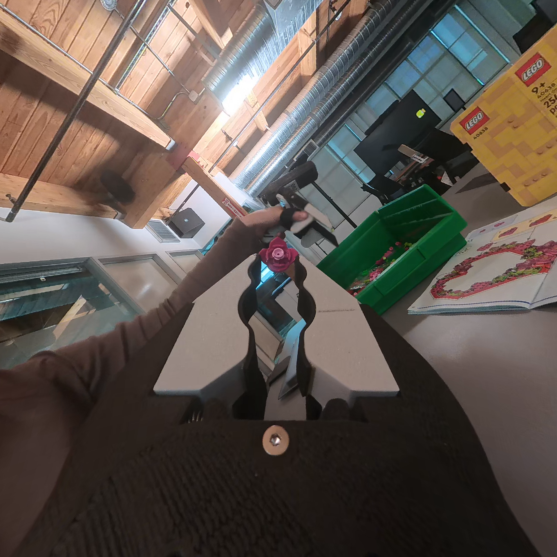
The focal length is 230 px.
Q: Need depth of point 295,179 from the camera.
A: Depth: 49.2 centimeters.
Q: Can you measure point 205,8 to the yellow lego box located at 508,133?
A: roughly 298.5 centimeters
Q: distance from camera to the open instruction booklet located at 488,280?
A: Roughly 23.6 centimeters from the viewpoint.
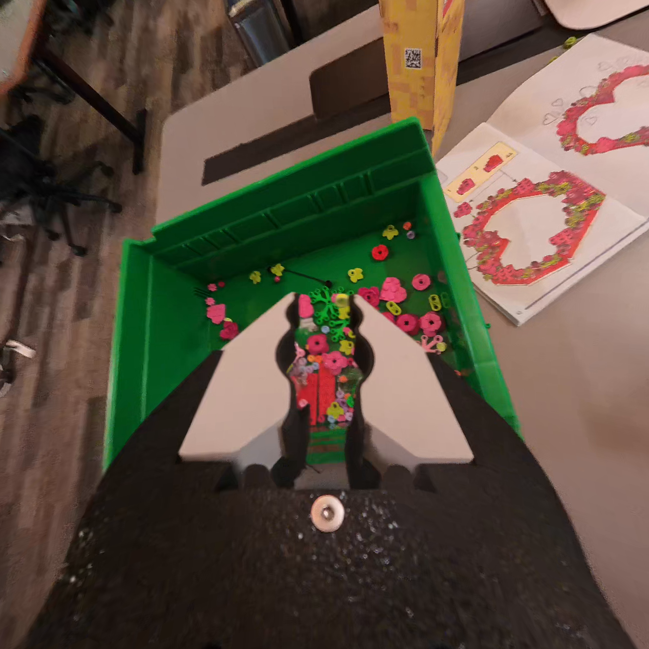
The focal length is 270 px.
Q: Need depth of the green bin located at 141,317 from the camera.
A: Depth: 26.1 centimeters.
Q: Can you measure point 444,302 to the green bin located at 141,317?
A: roughly 28.0 centimeters
Q: distance from camera to point 75,297?
A: Roughly 178.6 centimeters from the viewpoint.
